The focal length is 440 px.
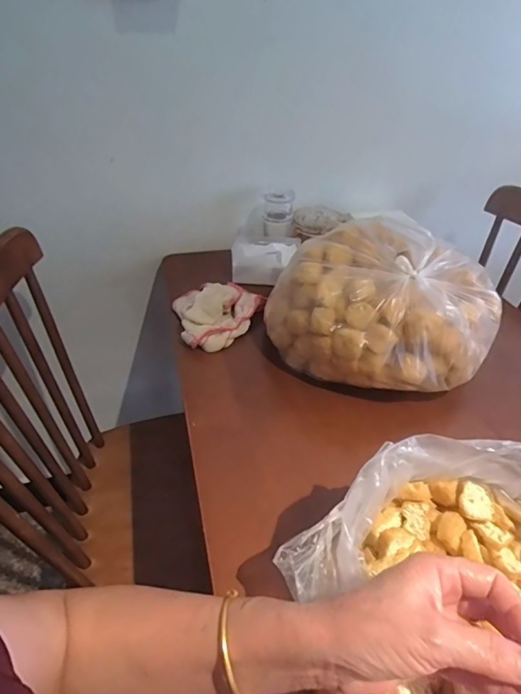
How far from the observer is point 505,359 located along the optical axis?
647mm

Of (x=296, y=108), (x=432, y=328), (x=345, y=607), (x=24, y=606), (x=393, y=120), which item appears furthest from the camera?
(x=393, y=120)

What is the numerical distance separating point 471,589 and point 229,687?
0.160 m

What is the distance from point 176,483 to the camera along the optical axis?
81.5cm

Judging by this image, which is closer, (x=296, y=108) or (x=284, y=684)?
(x=284, y=684)

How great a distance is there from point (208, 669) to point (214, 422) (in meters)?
0.297

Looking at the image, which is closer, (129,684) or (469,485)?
(129,684)

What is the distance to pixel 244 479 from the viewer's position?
507mm

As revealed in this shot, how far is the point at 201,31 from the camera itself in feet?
2.083

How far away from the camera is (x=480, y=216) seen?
1.113 metres

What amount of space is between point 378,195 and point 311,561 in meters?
0.948

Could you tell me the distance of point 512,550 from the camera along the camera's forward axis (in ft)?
1.193

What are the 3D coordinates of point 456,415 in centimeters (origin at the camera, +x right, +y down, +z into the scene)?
(25.8, 9.1, 58.1)

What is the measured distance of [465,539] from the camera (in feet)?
1.173

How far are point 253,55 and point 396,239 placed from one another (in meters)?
0.427

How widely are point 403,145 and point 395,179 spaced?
2.93 inches

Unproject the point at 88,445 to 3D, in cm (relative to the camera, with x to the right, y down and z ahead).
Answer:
(-35.4, 20.4, 90.7)

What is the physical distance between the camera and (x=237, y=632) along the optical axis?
0.883ft

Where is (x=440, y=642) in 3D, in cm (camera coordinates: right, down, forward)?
(9.4, 15.4, 22.8)

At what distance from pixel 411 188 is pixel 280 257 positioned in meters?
0.518

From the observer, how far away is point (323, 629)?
245mm

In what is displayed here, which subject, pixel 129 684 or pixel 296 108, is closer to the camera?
pixel 129 684

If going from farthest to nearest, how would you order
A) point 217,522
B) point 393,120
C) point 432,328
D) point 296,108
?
1. point 393,120
2. point 296,108
3. point 432,328
4. point 217,522
